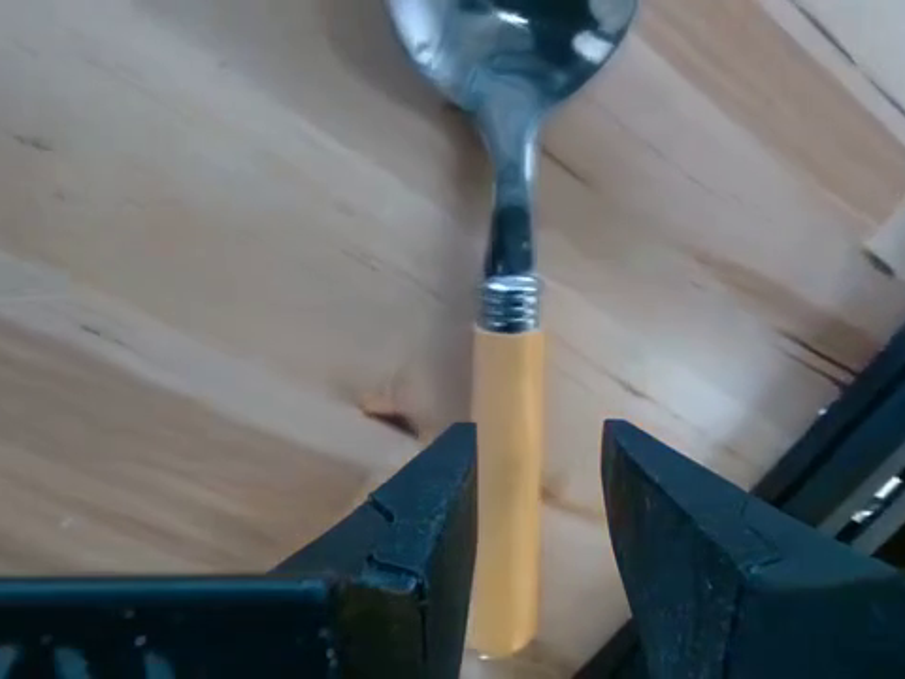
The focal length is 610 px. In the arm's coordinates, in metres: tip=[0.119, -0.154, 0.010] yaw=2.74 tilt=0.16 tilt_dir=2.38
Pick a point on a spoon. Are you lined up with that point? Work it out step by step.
Spoon: pixel (510, 380)
Where the gripper would land: (523, 399)
Offset right in the image ~ -0.003 m
Offset up in the image ~ 0.004 m
Image right, in the arm's axes = (cos(yaw), sin(yaw)) = (cos(2.74), sin(2.74)) = (-0.920, 0.391)
Image up, in the arm's axes = (-sin(yaw), cos(yaw)) = (-0.391, -0.920)
Move = offset right * image right + offset up * image up = -0.003 * (-0.920, 0.391) + 0.004 * (-0.391, -0.920) = (0.001, -0.005) m
New position = tip + move = (0.119, -0.154) + (0.001, -0.005) = (0.120, -0.159) m
Distance to move = sqrt(0.001**2 + (-0.005)**2) = 0.005 m
Lined up (within 0.02 m)? 0.005 < 0.02, so yes
